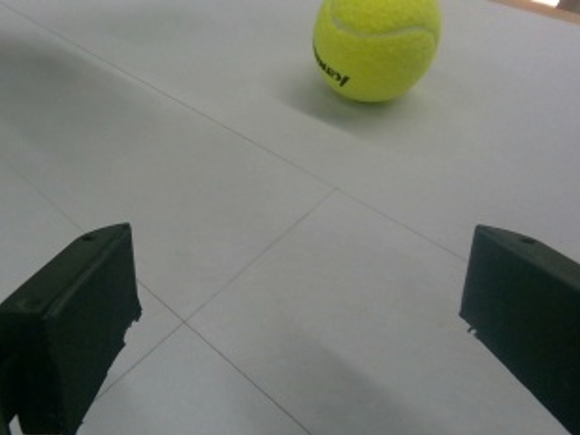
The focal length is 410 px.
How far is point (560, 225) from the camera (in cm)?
17.6
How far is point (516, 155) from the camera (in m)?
0.210
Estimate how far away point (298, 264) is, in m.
0.159
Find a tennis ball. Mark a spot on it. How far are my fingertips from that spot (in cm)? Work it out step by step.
Where the fingertips would meet: pixel (293, 257), depth: about 11.2 cm
Tennis ball: pixel (377, 34), depth: about 19.0 cm
Ahead = object depth - fingertip depth = 19.0 - 11.2 = 7.8 cm
Right of the fingertips: about 4.6 cm
Down from the fingertips: about -9.8 cm
Straight-line distance = sqrt(ahead^2 + right^2 + down^2) = sqrt(7.8^2 + 4.6^2 + (-9.8)^2) = 13.3 cm
